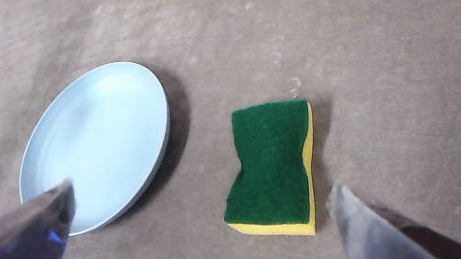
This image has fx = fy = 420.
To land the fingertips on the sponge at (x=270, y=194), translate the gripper 4.9 centimeters to the right, 9.6 centimeters down and 15.0 centimeters forward.
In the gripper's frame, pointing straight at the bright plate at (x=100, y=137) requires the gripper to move down.
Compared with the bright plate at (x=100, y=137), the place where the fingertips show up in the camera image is lower.
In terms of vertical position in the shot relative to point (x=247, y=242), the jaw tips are further up.
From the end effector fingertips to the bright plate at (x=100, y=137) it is 36.2 centimeters.
